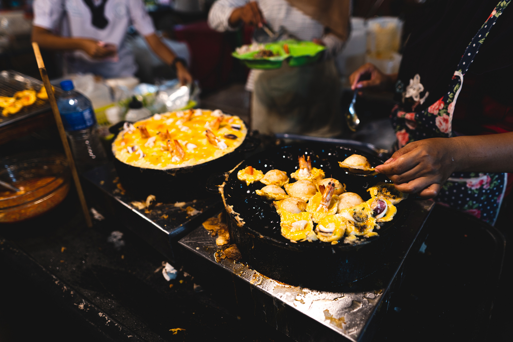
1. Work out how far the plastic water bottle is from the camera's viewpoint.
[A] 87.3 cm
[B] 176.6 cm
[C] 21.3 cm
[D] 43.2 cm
A
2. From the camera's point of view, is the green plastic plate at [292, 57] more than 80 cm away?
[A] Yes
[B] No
A
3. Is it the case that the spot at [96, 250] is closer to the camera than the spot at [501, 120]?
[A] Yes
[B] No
B
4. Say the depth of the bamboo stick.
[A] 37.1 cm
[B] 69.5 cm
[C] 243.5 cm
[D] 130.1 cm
B
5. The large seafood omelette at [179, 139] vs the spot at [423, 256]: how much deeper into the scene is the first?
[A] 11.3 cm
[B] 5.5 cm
A
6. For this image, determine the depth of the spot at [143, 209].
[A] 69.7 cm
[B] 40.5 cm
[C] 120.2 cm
A
